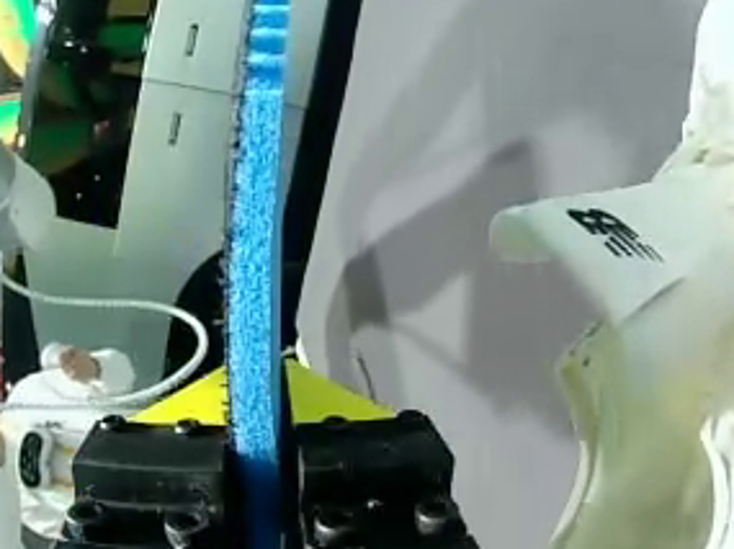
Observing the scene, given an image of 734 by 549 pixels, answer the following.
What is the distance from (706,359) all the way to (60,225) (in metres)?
2.84

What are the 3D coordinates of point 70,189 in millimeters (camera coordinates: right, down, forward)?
(-1460, -387, 2403)

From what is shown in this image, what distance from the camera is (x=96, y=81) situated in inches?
88.27

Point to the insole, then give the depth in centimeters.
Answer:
(251, 243), 8.4 centimeters

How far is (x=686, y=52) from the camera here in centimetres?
25.2

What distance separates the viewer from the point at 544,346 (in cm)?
36.5

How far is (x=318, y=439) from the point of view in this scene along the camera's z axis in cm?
8.6

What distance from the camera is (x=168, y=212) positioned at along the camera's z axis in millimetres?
2537

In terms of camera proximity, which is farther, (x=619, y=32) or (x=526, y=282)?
(x=526, y=282)

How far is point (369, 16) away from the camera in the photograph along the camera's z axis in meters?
0.81

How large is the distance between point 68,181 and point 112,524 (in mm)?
2764

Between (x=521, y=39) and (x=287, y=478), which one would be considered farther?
(x=521, y=39)

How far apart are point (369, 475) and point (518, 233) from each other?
0.07m

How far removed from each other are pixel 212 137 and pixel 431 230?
7.030ft

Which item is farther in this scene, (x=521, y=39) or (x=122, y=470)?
(x=521, y=39)

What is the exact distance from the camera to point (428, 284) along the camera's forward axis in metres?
0.55

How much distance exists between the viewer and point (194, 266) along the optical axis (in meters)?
2.67

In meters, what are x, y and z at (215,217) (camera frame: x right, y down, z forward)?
(-0.744, -0.273, 2.603)
